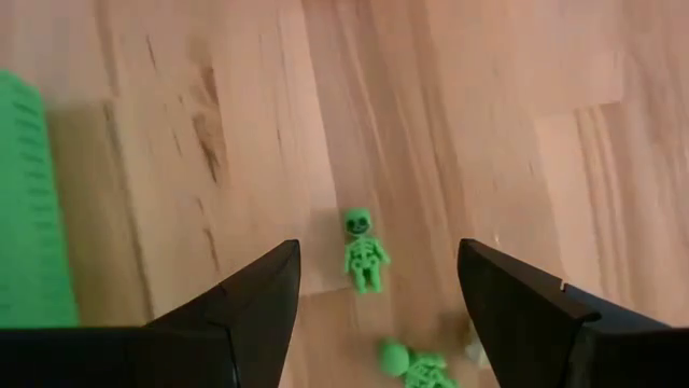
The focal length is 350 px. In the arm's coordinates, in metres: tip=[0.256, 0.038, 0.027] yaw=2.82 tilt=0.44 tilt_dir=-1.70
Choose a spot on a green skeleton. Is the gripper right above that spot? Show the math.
Green skeleton: at (365, 250)
Spot straight below the gripper: (384, 245)
Offset right in the picture ≈ -0.008 m
Offset up in the picture ≈ -0.002 m
Picture right, in the arm's axes = (cos(yaw), sin(yaw)) = (cos(2.82), sin(2.82)) = (-0.949, 0.316)
Picture up, in the arm's axes = (-sin(yaw), cos(yaw)) = (-0.316, -0.949)
Move = offset right · picture right + offset up · picture up = -0.008 · (-0.949, 0.316) + (-0.002) · (-0.316, -0.949) = (0.008, -0.001) m
New position = tip + move = (0.256, 0.038) + (0.008, -0.001) = (0.264, 0.037) m
Distance to move = √(0.008² + (-0.001)²) = 0.008 m
Lined up (within 0.02 m)? 0.008 < 0.02, so yes
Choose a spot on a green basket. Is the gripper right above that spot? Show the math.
Green basket: at (26, 205)
Spot straight below the gripper: (384, 245)
Offset right in the picture ≈ -0.142 m
Offset up in the picture ≈ 0.015 m
Picture right, in the arm's axes = (cos(yaw), sin(yaw)) = (cos(2.82), sin(2.82)) = (-0.949, 0.316)
Picture up, in the arm's axes = (-sin(yaw), cos(yaw)) = (-0.316, -0.949)
Move = offset right · picture right + offset up · picture up = -0.142 · (-0.949, 0.316) + 0.015 · (-0.316, -0.949) = (0.130, -0.059) m
New position = tip + move = (0.256, 0.038) + (0.130, -0.059) = (0.386, -0.021) m
Distance to move = √(0.130² + (-0.059)²) = 0.143 m
Lined up (within 0.02 m)? 0.143 ≥ 0.02, so no
